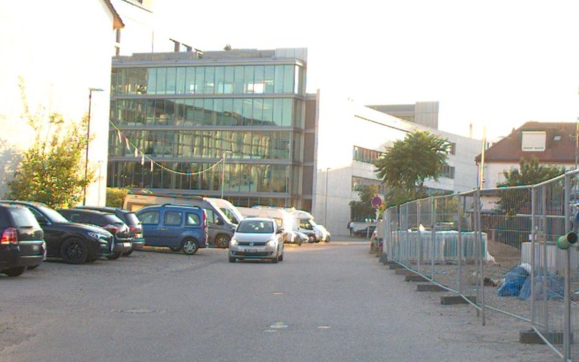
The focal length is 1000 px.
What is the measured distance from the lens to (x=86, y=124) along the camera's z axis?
1640 inches

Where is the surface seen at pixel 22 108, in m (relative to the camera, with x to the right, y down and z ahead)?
(-10.50, -2.71, 40.57)

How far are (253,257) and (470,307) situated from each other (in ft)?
62.4

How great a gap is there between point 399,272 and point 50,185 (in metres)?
16.7

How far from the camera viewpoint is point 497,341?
1268 cm

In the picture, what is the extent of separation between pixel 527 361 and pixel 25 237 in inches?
572

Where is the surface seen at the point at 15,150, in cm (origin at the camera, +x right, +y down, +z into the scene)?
(-1069, -113, 4017)

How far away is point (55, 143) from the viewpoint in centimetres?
4276

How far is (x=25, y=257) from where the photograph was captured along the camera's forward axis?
74.5 feet

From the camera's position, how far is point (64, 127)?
4362 cm

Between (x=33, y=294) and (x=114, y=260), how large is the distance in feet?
40.3

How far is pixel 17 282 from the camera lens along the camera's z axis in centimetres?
2241

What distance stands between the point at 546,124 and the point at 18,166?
45.1 metres

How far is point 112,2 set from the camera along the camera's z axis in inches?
1849

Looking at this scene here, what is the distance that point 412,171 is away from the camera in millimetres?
53308

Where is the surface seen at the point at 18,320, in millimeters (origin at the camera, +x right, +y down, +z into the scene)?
(-3911, 1924, 14787)

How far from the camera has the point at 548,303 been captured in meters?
11.7
